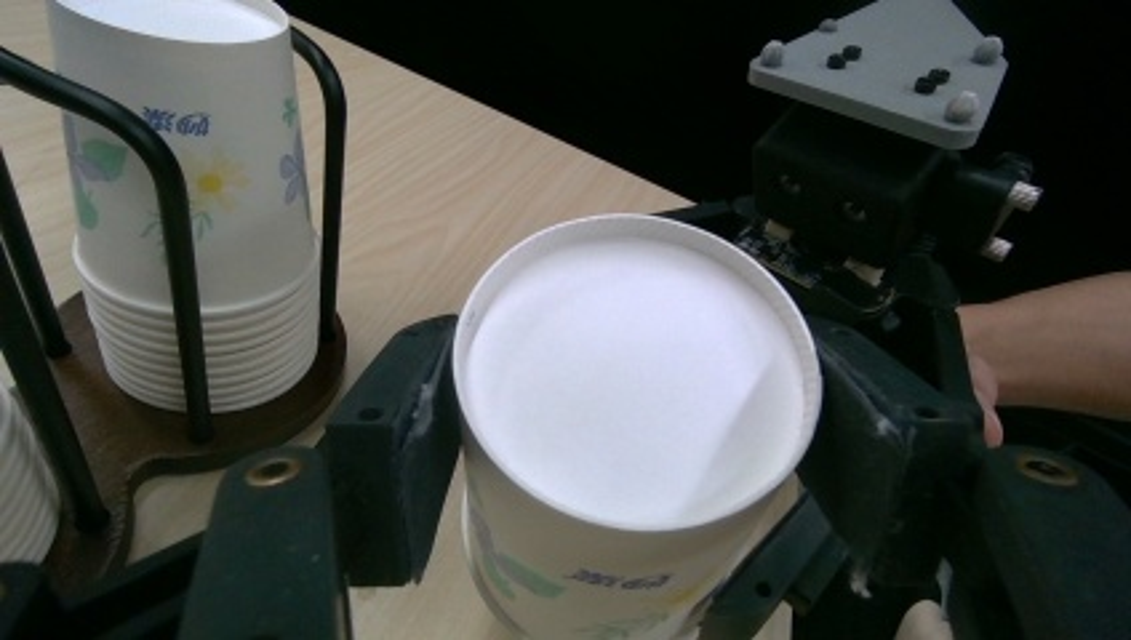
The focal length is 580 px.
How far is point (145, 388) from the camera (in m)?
0.198
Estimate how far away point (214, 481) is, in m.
0.204
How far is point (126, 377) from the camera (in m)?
0.197
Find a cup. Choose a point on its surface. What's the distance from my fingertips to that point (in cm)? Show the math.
Where the fingertips would meet: pixel (615, 358), depth ≈ 11.4 cm
Cup: pixel (638, 372), depth ≈ 8.7 cm
Ahead = object depth - fingertip depth = 8.7 - 11.4 = -2.7 cm
Right of the fingertips ≈ 0.1 cm
Down from the fingertips ≈ 0.0 cm
Distance = √(ahead² + right² + down²) = √((-2.7)² + 0.1² + 0.0²) = 2.7 cm
